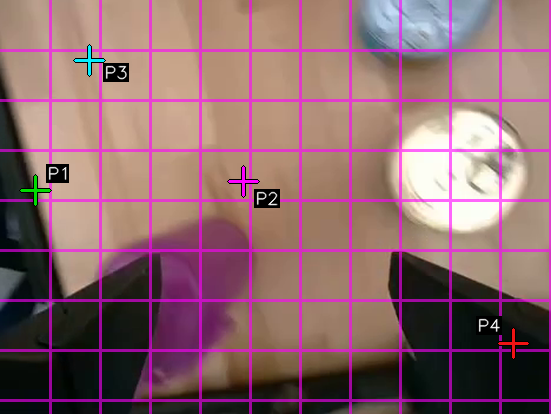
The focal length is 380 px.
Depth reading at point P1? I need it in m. Approximately 0.349 meters.
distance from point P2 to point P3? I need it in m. roughly 0.177 meters
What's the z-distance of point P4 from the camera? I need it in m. Its depth is about 0.068 meters.
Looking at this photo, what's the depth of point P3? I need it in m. That's 0.329 meters.
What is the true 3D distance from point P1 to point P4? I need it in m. 0.392 meters
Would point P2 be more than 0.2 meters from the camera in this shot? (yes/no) Yes
